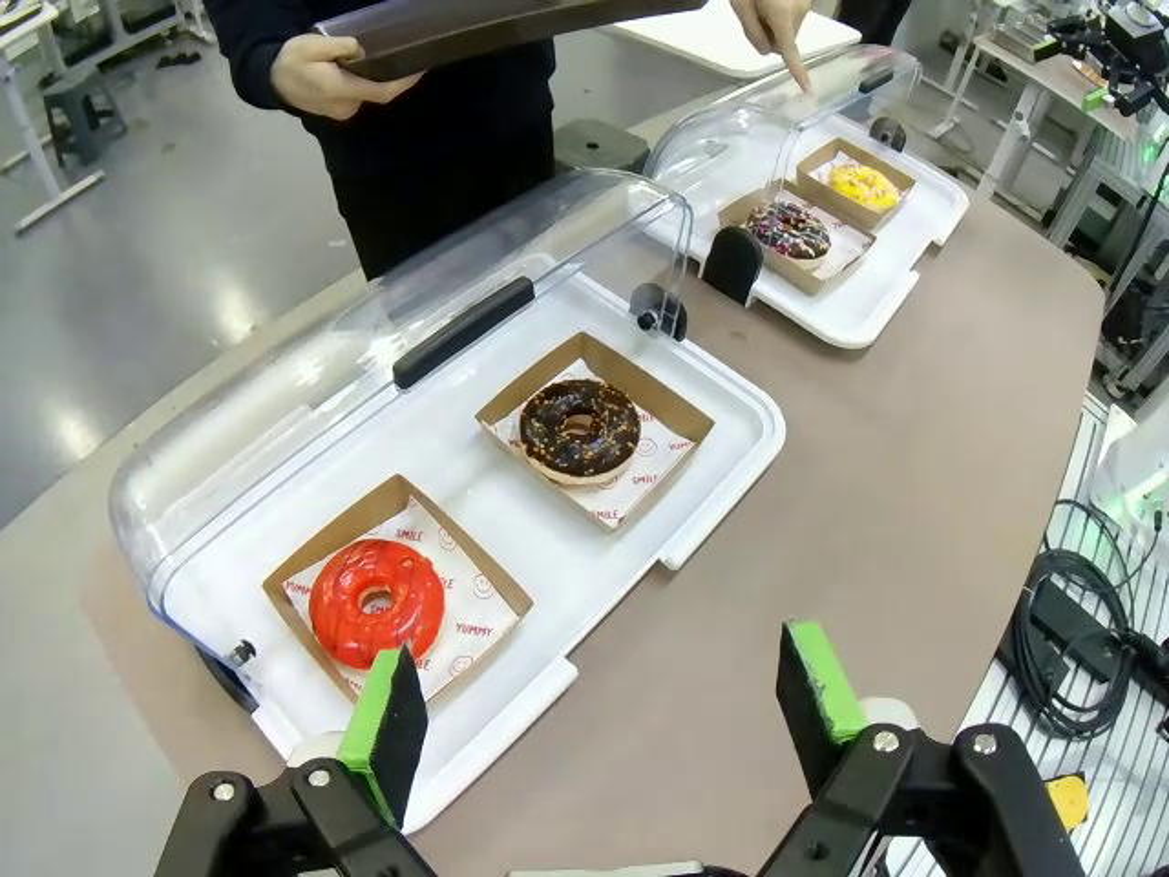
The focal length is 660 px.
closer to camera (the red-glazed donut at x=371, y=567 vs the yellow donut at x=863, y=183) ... the red-glazed donut
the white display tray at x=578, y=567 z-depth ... 47.0 centimetres
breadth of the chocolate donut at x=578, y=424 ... 9.0 centimetres
